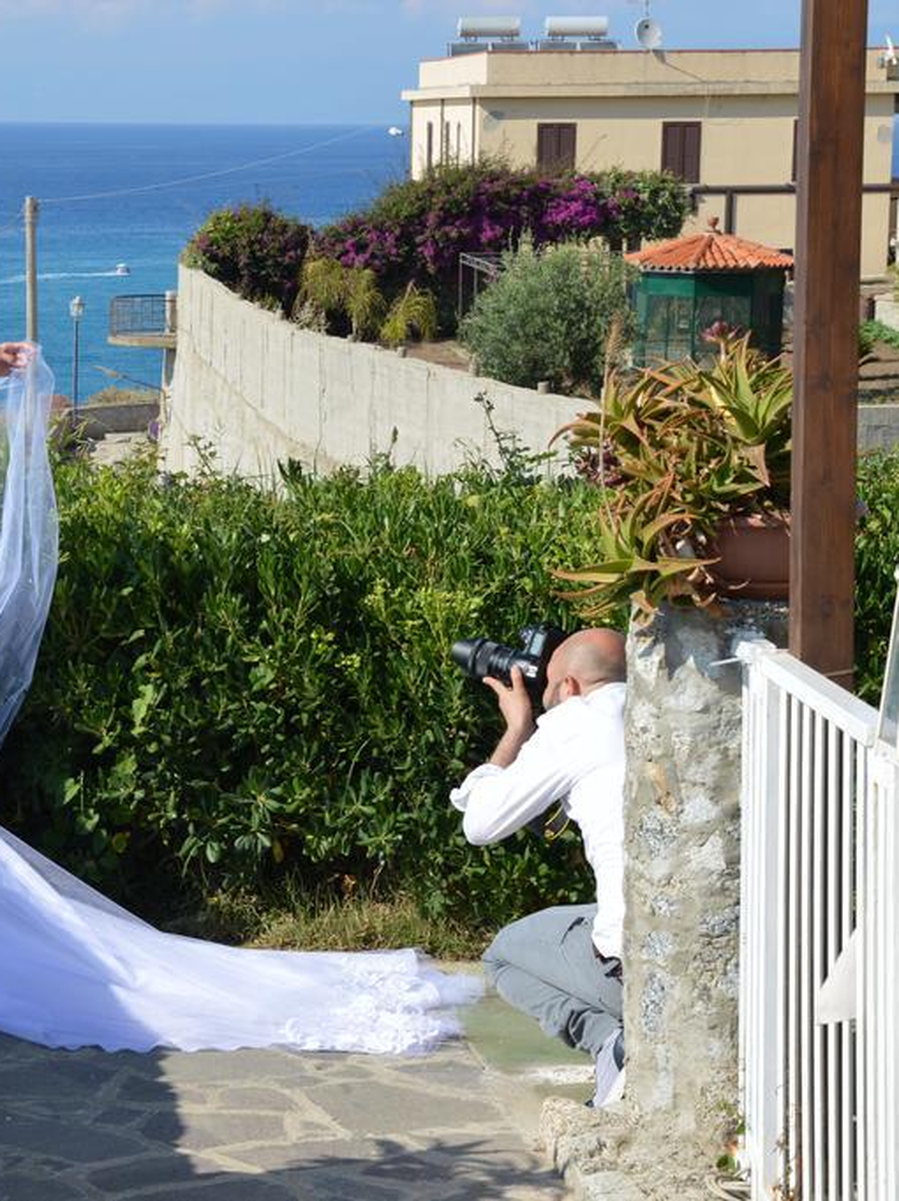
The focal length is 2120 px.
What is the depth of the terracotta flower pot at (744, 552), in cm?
449.2
